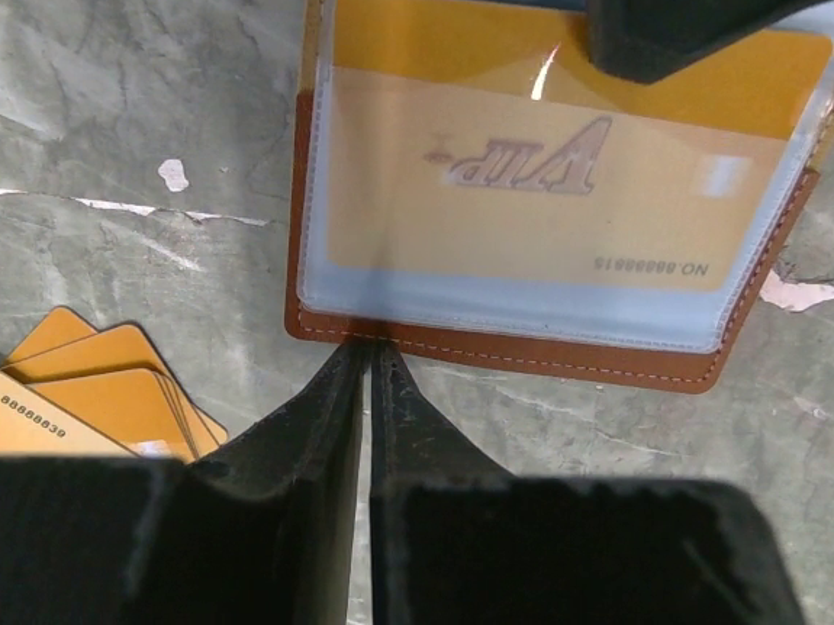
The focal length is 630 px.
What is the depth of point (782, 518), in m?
0.175
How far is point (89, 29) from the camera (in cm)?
11.9
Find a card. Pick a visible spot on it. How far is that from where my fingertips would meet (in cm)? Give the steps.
Where the fingertips would meet: pixel (368, 354), depth ≈ 14.9 cm
Card: pixel (525, 168), depth ≈ 11.9 cm
Forward = object depth − fingertip depth = 11.9 − 14.9 = -3.0 cm
Right of the fingertips ≈ 3.1 cm
Down from the fingertips ≈ -3.9 cm
Straight-line distance = √(forward² + right² + down²) = √((-3.0)² + 3.1² + (-3.9)²) = 5.8 cm
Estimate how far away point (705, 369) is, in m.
0.144
